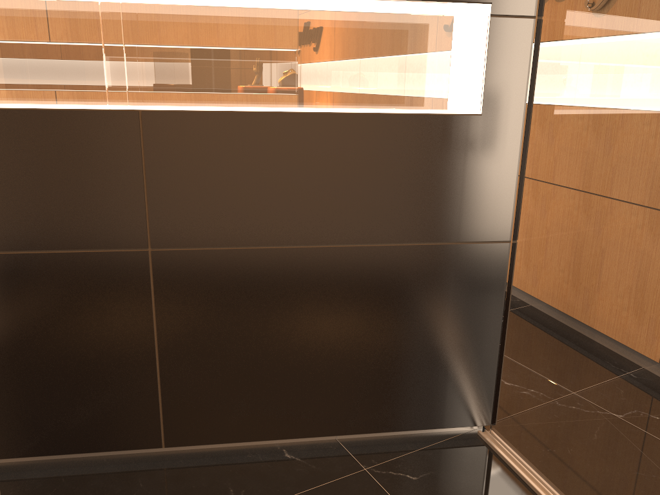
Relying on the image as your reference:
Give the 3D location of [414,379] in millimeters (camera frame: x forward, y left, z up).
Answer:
(2512, -370, -582)

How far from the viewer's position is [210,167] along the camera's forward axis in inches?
84.0

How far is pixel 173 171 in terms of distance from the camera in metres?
2.12

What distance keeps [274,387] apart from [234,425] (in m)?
0.24

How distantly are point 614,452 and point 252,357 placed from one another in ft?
4.51

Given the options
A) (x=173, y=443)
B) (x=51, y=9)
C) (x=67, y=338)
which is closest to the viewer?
(x=51, y=9)

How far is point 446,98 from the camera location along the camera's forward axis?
7.20ft

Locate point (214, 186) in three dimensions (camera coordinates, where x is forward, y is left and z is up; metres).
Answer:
(2.16, 0.44, 0.23)

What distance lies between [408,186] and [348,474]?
3.97 feet

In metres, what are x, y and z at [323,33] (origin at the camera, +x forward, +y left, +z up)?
(2.07, 0.02, 0.77)

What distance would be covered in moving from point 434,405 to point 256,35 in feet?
5.63

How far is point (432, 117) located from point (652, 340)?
1.08 meters

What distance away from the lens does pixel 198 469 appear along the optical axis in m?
2.38

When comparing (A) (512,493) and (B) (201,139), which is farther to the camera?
(A) (512,493)

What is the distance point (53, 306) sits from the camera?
2.19 m

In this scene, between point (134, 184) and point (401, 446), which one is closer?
point (134, 184)

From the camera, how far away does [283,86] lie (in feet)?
6.88

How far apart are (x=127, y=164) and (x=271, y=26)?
2.35ft

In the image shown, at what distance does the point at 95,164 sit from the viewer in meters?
2.07

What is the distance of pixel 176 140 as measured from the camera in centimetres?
209

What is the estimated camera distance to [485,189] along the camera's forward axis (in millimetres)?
2315

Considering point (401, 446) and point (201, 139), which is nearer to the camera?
point (201, 139)

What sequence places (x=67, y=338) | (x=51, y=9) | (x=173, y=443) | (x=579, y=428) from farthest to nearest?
(x=173, y=443), (x=67, y=338), (x=579, y=428), (x=51, y=9)
